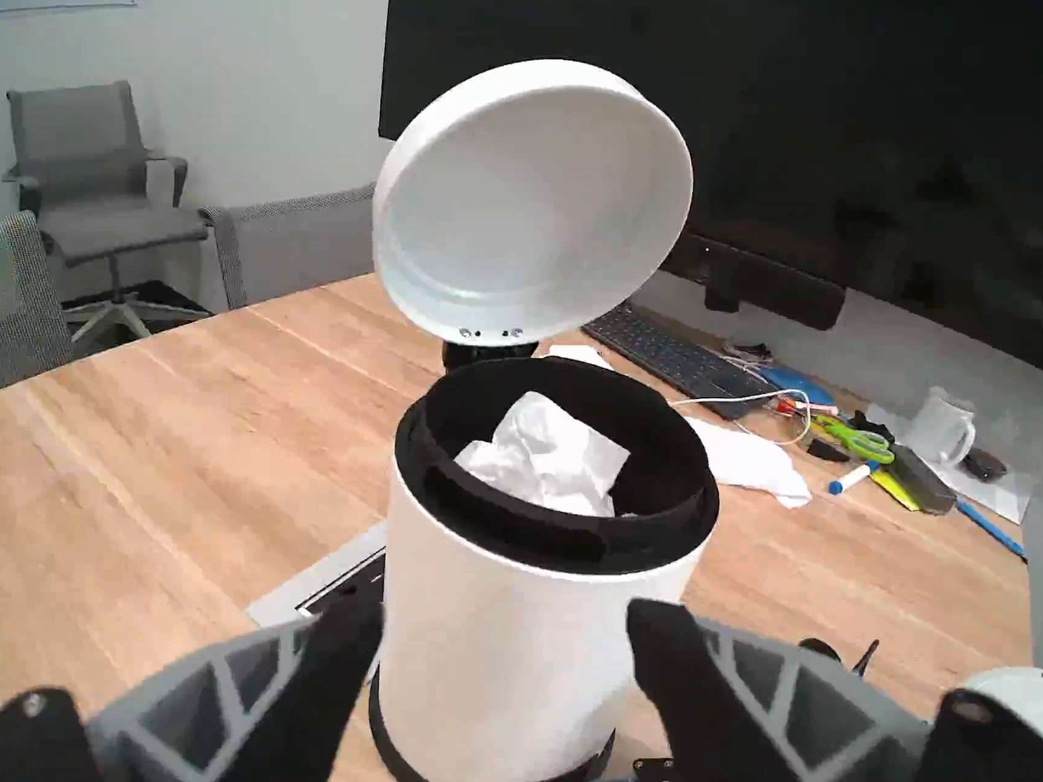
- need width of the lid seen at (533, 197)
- about 16.7 cm
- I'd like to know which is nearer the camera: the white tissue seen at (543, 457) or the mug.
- the white tissue
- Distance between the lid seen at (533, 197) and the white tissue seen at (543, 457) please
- about 15.0 cm
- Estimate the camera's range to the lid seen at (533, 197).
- about 33.4 cm
